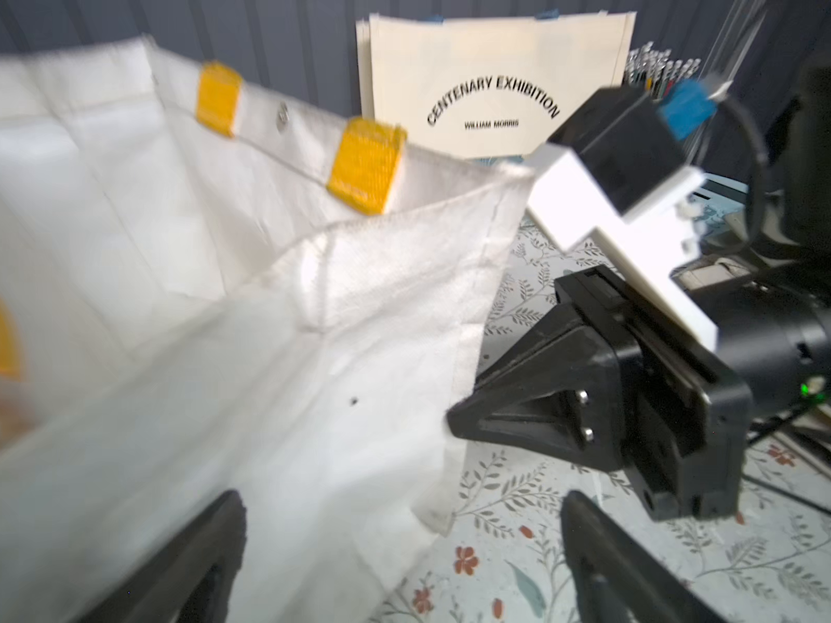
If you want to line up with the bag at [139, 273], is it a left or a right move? left
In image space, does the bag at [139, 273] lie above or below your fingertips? above
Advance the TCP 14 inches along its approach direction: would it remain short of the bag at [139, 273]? no
